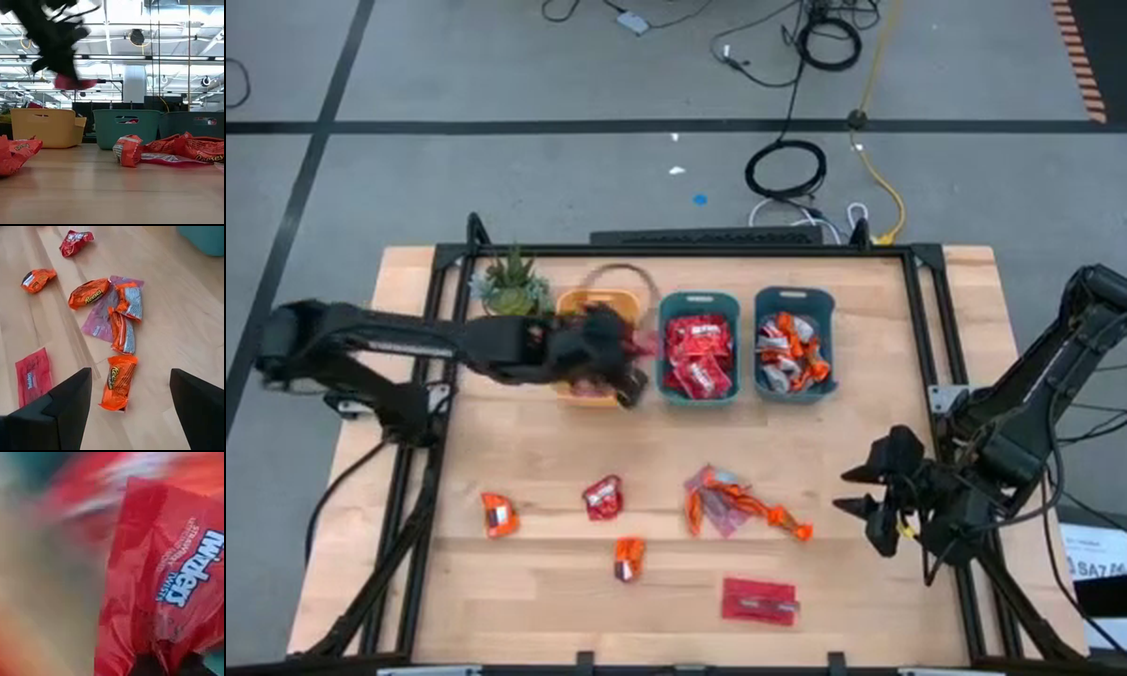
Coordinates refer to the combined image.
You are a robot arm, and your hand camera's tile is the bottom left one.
Measured from the camera, is the red packet at 191,578 farther than point 98,472? Format: JSON
Answer:
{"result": false}
Measured from the camera, is point 55,654 farther than point 154,662? Format: JSON
Answer:
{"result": true}
Measured from the camera, is point 200,593 farther than point 39,522? Format: JSON
Answer:
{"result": false}
Measured from the camera, is point 121,638 farther than point 115,497? Format: JSON
Answer:
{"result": false}
